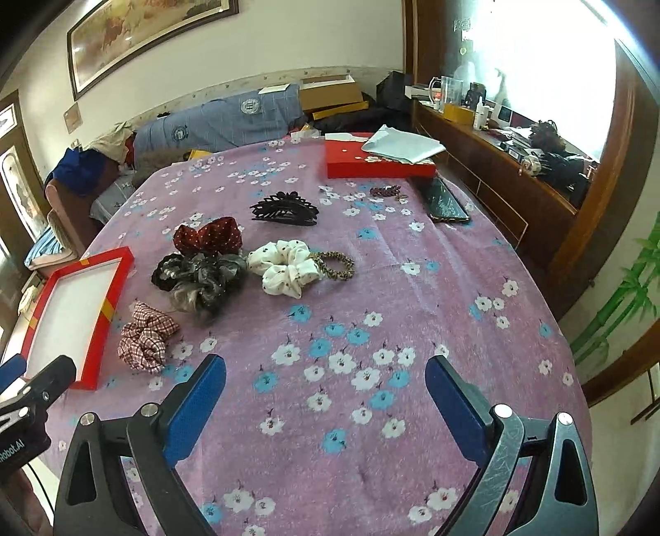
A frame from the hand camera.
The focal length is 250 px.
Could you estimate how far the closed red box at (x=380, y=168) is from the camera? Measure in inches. 18.7in
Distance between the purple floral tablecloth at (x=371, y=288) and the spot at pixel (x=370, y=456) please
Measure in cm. 18.8cm
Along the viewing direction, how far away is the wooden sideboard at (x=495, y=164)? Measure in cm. 47.1cm
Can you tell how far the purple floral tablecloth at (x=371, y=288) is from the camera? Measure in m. 0.300m
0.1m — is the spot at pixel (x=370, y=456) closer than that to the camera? No
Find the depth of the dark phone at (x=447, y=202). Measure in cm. 41.1cm
